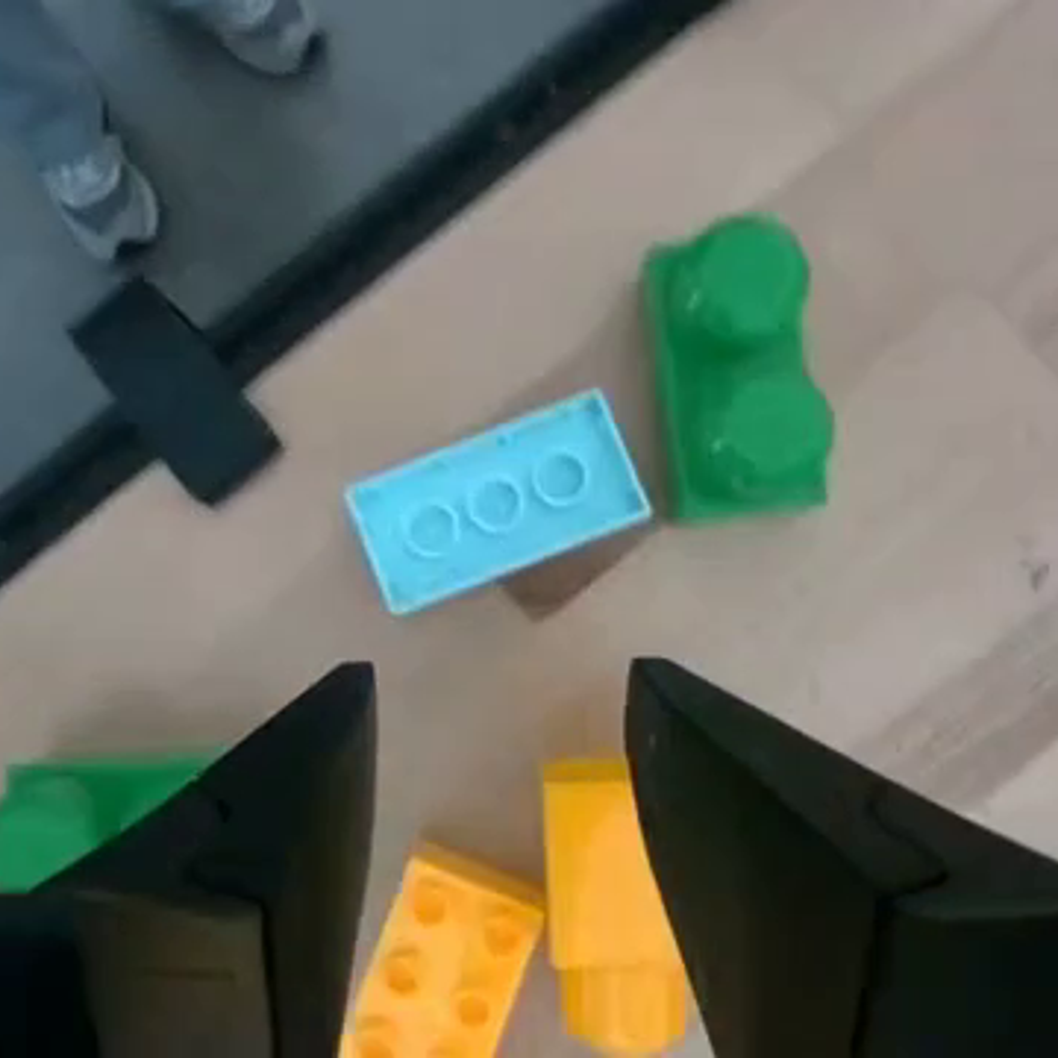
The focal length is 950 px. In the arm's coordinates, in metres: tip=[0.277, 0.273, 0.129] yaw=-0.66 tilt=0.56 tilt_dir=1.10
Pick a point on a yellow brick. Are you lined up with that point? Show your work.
Yellow brick: at (603, 880)
Going straight down, the gripper lands at: (511, 708)
Error right in the picture ≈ 0.019 m
Error up in the picture ≈ -0.034 m
Picture right, in the arm's axes = (cos(yaw), sin(yaw)) = (cos(-0.66), sin(-0.66)) = (0.790, -0.613)
Picture up, in the arm's axes = (-sin(yaw), cos(yaw)) = (0.613, 0.790)
Move = error right * picture right + error up * picture up = 0.019 * (0.790, -0.613) + (-0.034) * (0.613, 0.790) = (-0.006, -0.039) m
Target = tip + move = (0.277, 0.273) + (-0.006, -0.039) = (0.271, 0.234) m
Distance to move = sqrt((-0.006)^2 + (-0.039)^2) = 0.039 m
Lined up (within 0.02 m)? 0.039 >= 0.02, so no
